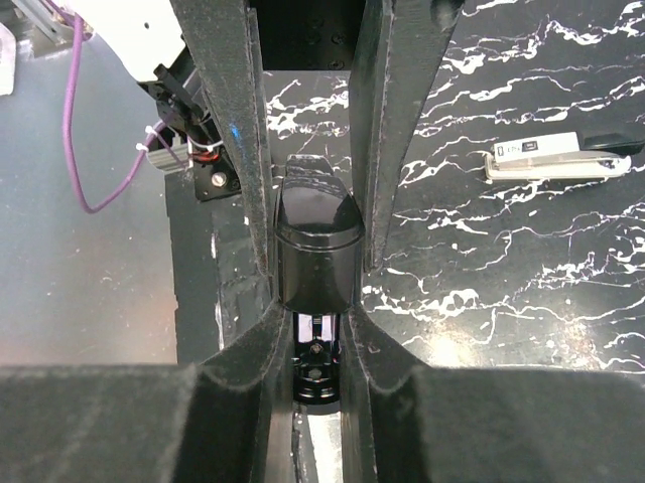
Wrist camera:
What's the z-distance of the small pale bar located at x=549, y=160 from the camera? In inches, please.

The range from the camera to the small pale bar located at x=549, y=160 is 16.9 in.

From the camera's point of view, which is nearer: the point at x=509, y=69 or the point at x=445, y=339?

Of the point at x=509, y=69 and the point at x=445, y=339, the shallower in depth is the point at x=445, y=339.

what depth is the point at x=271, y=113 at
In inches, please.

The point at x=271, y=113 has a depth from the camera of 21.4 in.

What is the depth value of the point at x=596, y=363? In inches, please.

The image puts the point at x=596, y=363 at a depth of 15.1 in.

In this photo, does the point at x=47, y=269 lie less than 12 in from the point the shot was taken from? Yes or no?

No

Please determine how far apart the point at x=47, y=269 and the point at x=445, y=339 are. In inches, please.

The point at x=47, y=269 and the point at x=445, y=339 sit about 20.1 in from each other.

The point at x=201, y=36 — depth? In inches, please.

The point at x=201, y=36 appears at a camera distance of 3.6 in.

